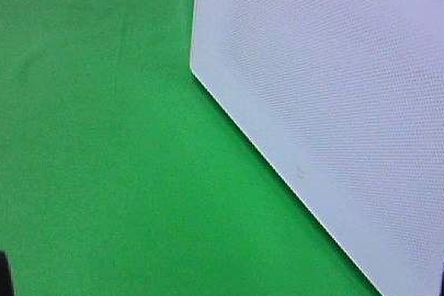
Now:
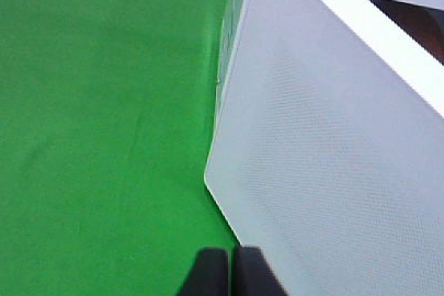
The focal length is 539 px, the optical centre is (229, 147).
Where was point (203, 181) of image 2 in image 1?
[190, 70]
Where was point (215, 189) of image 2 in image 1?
[201, 73]
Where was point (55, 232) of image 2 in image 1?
[56, 125]
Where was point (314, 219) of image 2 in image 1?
[289, 58]
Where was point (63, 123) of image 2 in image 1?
[51, 35]
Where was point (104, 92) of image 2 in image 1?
[88, 6]
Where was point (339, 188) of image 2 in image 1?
[306, 15]
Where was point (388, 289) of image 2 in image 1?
[357, 96]
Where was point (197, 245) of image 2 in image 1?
[190, 125]
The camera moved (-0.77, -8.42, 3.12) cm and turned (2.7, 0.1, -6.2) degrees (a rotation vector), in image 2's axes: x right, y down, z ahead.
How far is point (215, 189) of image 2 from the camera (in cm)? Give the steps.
Match in image 1: (201, 73)
Lens distortion: small
Without the rotation = (201, 73) rotated by (-2.7, -0.1, 6.2) degrees = (207, 96)
Parallax in y = 96 - 189 = -93 px
Pixels from centre = 96 - 147 = -51 px
Depth = (focal length × move down - pixels from centre × move ahead) / parallax = (539 × (-8.42) - (-51) × 3.12) / (-93) = (-4538.38 - (-159.12)) / (-93) = -4379.26 / (-93) = 47.1 cm
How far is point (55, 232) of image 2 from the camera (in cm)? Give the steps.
Match in image 1: (56, 125)
Lens distortion: small
Without the rotation = (56, 125) rotated by (-2.7, -0.1, 6.2) degrees = (57, 132)
Parallax in y = 132 - 232 = -100 px
Pixels from centre = 132 - 147 = -15 px
Depth = (focal length × move down - pixels from centre × move ahead) / parallax = (539 × (-8.42) - (-15) × 3.12) / (-100) = (-4538.38 - (-46.8)) / (-100) = -4491.58 / (-100) = 44.9 cm
